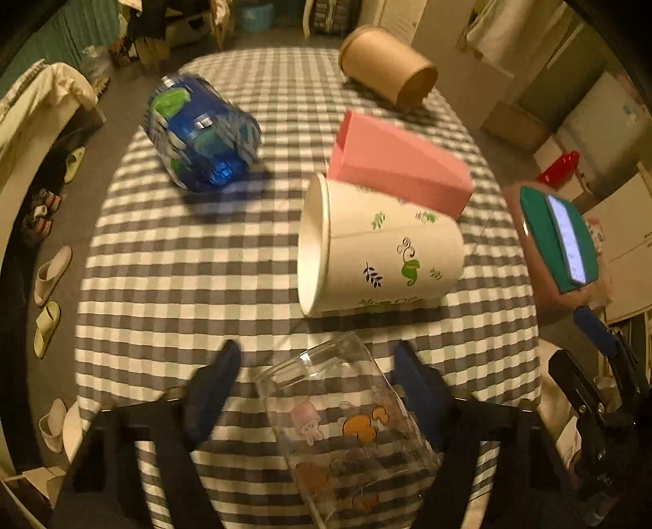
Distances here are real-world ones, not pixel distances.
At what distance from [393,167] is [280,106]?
0.164 m

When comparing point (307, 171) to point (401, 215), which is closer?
point (401, 215)

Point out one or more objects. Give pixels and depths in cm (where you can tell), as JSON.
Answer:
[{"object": "blue bottle", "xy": [200, 130], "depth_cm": 11.9}, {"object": "pink faceted cup", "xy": [399, 163], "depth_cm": 13.0}, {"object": "brown paper cup", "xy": [387, 69], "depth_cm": 18.5}, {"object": "checked worktop", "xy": [196, 261], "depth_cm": 15.5}, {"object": "white paper cup", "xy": [379, 248], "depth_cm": 10.3}, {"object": "clear cup", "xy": [346, 431]}]

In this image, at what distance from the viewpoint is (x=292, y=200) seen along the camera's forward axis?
0.580 feet

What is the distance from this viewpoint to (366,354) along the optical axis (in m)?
0.144

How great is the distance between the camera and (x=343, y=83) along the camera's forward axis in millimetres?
243

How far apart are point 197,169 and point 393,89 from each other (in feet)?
0.691

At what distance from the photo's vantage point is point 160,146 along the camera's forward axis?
134 mm

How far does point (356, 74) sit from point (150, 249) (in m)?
0.278

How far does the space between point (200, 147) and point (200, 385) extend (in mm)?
132

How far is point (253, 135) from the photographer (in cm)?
15.1

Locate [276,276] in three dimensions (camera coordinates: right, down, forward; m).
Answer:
(-0.026, -0.001, 0.158)

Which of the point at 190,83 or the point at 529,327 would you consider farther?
the point at 529,327

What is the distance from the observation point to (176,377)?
0.129 meters

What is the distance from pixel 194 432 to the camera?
61 millimetres

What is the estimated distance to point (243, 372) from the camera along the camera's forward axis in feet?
0.448

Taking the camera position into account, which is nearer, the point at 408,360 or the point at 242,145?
the point at 408,360

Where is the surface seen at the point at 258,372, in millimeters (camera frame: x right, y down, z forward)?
(-35, 56, 138)
